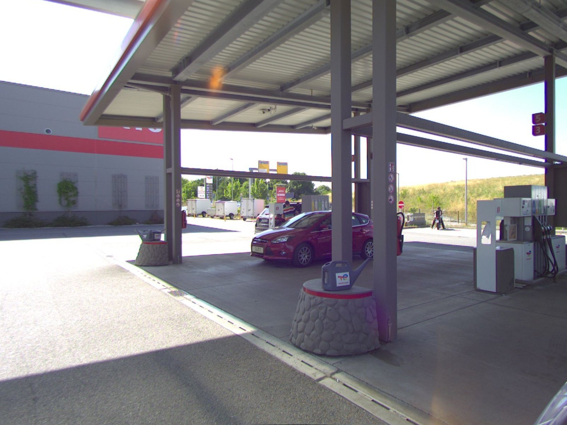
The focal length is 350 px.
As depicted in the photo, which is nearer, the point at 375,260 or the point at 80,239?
the point at 375,260

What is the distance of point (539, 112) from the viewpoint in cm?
947

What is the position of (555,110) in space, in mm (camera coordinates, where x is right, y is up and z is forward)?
(7289, 2625, 9125)

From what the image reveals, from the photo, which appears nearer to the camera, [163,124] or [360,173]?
[163,124]

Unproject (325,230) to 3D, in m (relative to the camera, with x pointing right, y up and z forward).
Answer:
(1.16, -0.47, 9.59)

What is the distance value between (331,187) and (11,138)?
26644 millimetres

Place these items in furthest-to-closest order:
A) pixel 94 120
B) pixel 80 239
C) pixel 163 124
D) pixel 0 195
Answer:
pixel 0 195, pixel 80 239, pixel 94 120, pixel 163 124

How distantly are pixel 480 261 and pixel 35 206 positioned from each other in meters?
27.0

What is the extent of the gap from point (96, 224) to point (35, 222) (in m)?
3.68

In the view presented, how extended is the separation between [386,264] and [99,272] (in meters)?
7.19

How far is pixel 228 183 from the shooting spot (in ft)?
168

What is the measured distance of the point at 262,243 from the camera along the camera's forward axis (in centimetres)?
918

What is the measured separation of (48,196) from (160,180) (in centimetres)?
758

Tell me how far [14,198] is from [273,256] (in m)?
22.8

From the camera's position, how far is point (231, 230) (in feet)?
78.9

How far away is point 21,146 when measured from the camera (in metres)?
23.8

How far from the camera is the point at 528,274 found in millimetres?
6655

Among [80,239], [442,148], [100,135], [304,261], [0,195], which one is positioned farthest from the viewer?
[100,135]

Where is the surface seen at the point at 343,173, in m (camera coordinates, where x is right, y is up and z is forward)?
(0.77, 0.48, 4.46)

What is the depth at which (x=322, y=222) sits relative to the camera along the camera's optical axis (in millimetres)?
11044

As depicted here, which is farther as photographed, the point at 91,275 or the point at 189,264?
the point at 189,264

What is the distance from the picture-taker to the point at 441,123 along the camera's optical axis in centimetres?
457

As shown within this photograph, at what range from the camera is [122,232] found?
2123cm
